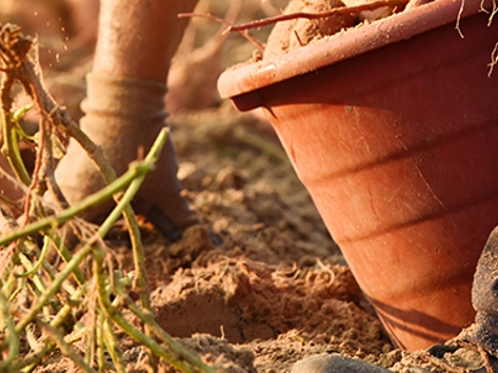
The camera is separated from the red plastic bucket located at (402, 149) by 142 centimeters.
